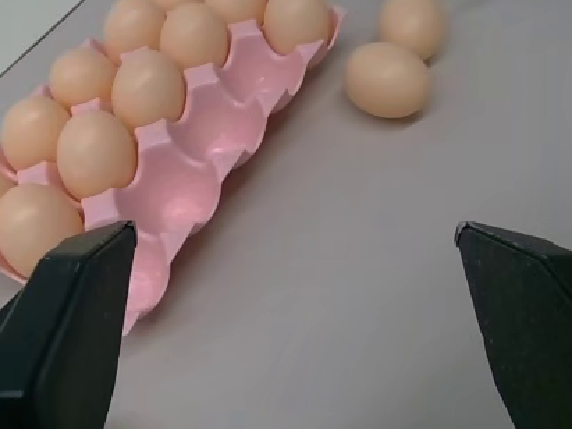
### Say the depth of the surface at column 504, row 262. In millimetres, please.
90 mm.

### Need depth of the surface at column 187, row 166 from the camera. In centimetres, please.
26.5 cm.

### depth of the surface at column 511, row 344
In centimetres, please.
8.8 cm.

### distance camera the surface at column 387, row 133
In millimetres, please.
294 mm.

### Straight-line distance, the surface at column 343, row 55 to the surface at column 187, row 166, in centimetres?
13.0 cm.

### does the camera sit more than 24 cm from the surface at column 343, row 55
Yes.

